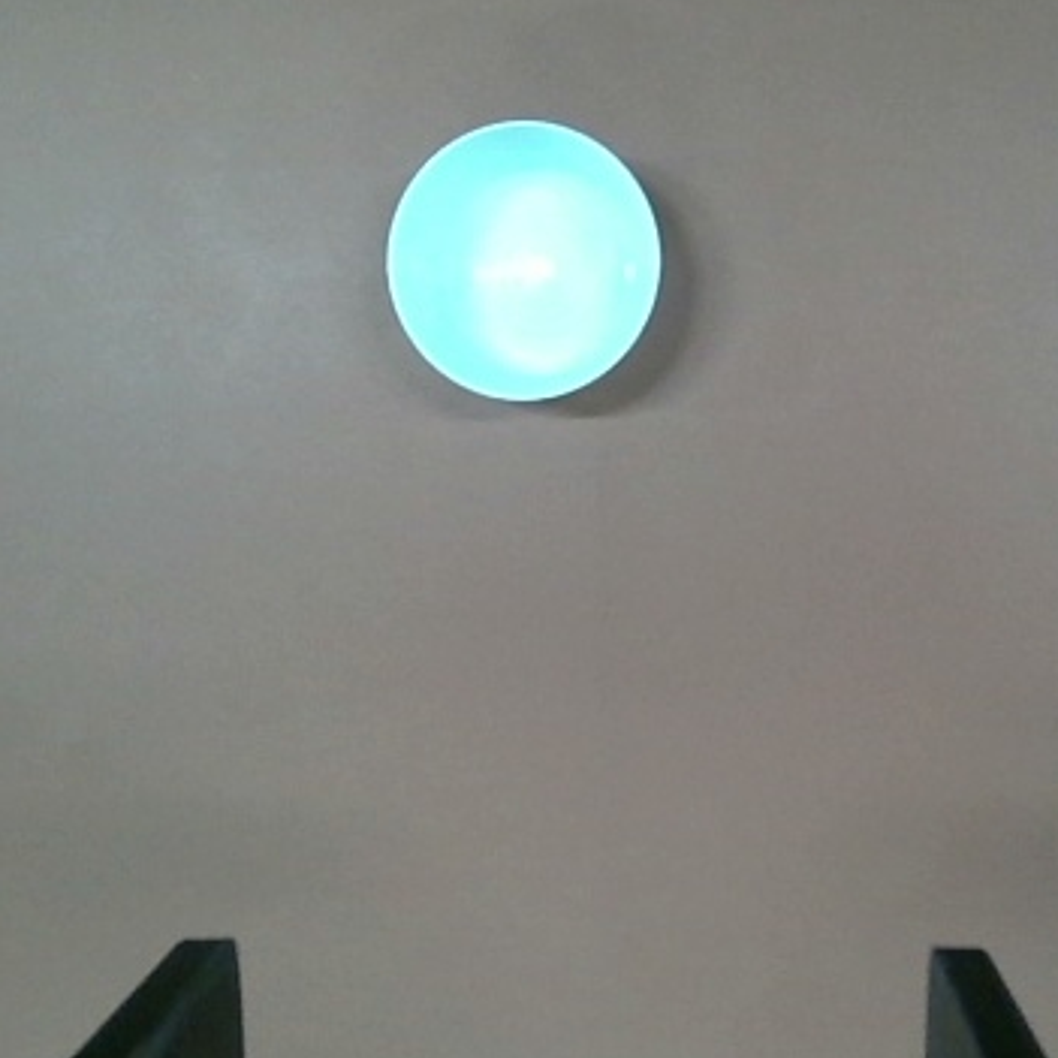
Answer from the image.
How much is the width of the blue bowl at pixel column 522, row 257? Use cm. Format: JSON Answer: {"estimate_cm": 12.2}
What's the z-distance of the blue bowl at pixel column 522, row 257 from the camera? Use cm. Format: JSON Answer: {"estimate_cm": 54.6}
